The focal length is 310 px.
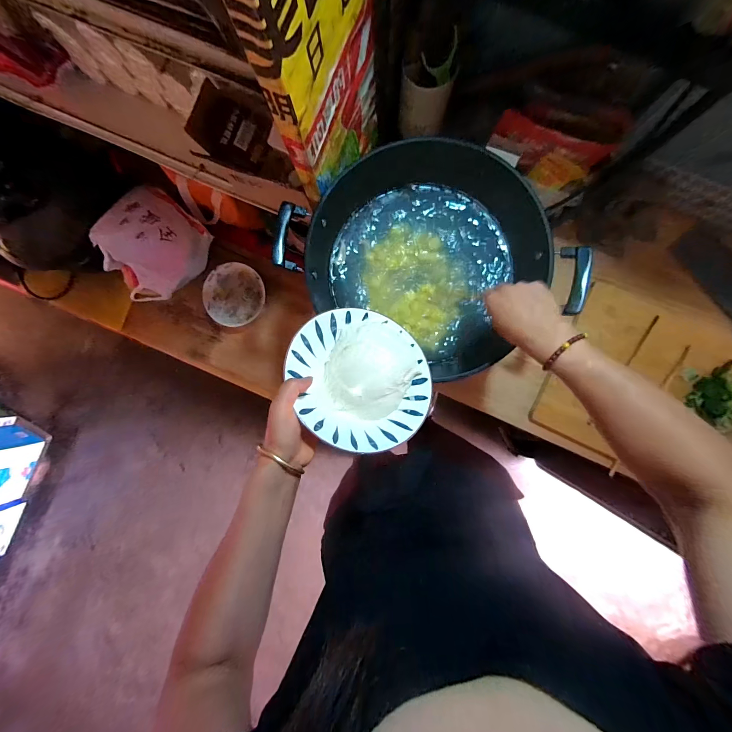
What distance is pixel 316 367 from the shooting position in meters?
0.42

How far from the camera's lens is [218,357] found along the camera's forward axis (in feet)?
3.11

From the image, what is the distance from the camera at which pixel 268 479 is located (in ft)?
1.09

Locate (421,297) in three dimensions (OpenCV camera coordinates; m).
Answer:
(0.099, -0.123, 0.554)

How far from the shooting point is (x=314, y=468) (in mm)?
1468

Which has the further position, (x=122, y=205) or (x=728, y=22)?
(x=122, y=205)

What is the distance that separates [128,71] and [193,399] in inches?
55.40

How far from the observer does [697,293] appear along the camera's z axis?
0.68 m

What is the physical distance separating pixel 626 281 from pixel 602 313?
100 mm

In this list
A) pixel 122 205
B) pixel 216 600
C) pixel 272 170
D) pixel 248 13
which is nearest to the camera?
pixel 248 13

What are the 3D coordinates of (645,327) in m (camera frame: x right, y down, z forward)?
(0.599, -0.082, 0.662)

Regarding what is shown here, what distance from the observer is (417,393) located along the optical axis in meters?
0.42

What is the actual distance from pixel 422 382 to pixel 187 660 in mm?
377

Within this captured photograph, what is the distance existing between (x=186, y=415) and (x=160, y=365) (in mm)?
316

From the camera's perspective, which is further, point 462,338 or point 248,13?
point 462,338

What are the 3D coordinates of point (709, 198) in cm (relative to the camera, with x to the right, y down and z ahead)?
(69.1, -33.7, 62.2)

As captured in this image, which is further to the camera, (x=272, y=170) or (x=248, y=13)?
(x=272, y=170)

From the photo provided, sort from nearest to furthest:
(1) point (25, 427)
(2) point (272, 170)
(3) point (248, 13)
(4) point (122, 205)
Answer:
1. (3) point (248, 13)
2. (2) point (272, 170)
3. (4) point (122, 205)
4. (1) point (25, 427)

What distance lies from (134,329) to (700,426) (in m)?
1.26

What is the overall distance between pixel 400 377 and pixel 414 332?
0.16m

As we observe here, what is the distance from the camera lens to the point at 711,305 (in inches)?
26.20

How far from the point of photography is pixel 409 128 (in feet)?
2.02

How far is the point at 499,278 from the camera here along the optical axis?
55.3cm
